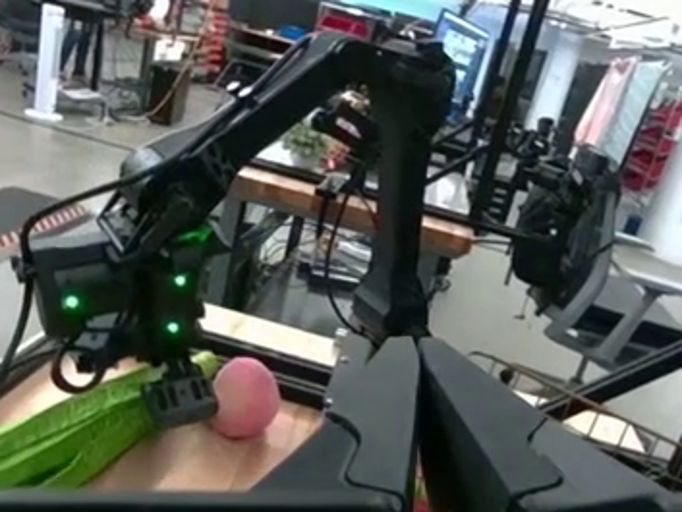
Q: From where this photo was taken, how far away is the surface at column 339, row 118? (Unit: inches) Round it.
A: ~67 inches
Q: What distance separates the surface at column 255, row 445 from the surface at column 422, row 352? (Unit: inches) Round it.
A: ~23 inches
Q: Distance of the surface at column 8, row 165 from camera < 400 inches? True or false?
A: true
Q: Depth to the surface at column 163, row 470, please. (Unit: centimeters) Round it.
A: ~58 centimeters
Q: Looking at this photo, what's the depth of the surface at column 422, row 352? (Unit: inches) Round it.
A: ~4 inches
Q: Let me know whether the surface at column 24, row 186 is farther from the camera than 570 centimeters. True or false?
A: false
